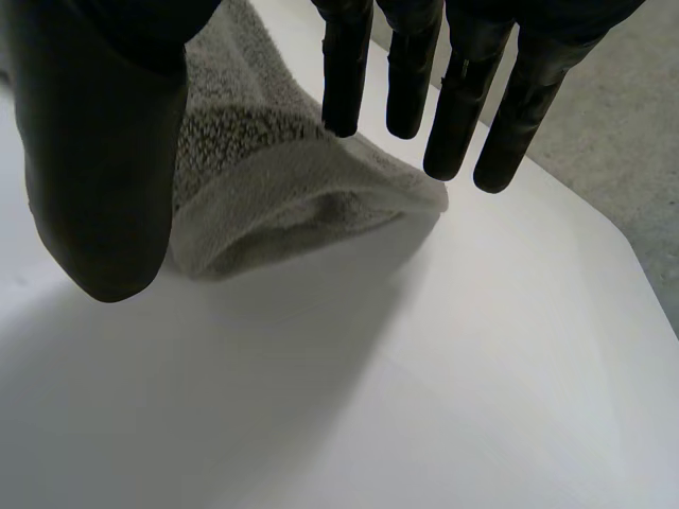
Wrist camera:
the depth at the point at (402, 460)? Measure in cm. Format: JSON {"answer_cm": 14.3}
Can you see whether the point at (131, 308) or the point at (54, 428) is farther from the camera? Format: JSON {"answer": "point at (131, 308)"}
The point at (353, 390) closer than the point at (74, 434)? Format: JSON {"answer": false}
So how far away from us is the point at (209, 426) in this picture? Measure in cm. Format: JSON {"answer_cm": 11.6}
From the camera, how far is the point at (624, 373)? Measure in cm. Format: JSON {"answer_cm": 27.6}
